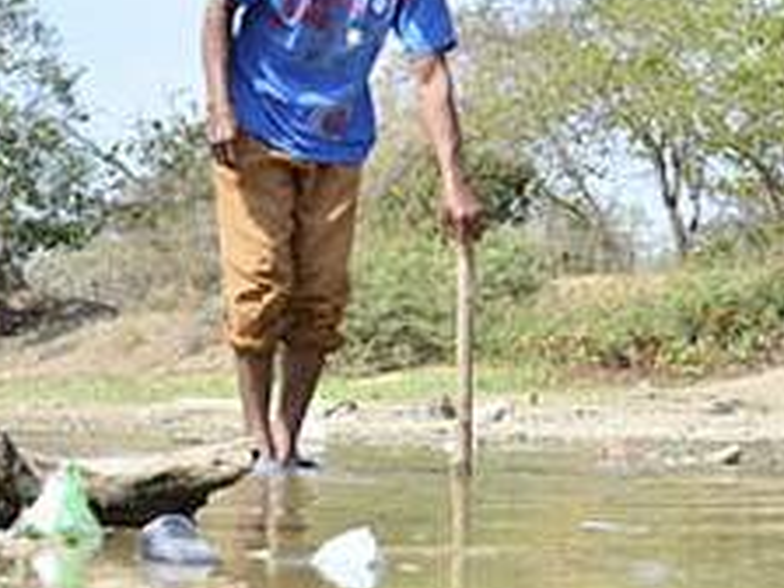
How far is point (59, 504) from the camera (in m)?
4.371
